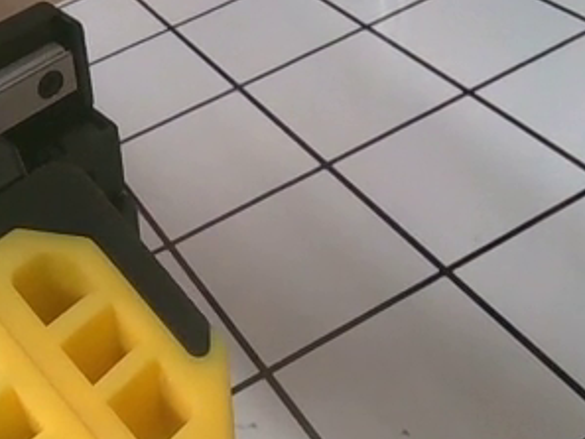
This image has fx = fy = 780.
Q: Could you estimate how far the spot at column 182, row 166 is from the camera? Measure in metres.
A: It's about 0.458 metres away.
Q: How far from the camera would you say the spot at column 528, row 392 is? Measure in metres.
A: Estimated at 0.330 metres.
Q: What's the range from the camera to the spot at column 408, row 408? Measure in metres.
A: About 0.329 metres from the camera.
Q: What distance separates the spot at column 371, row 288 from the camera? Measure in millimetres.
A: I'd say 378 millimetres.
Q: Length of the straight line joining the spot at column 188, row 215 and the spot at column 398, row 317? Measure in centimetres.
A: That's roughly 13.2 centimetres.
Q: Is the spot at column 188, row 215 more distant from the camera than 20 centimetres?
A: yes
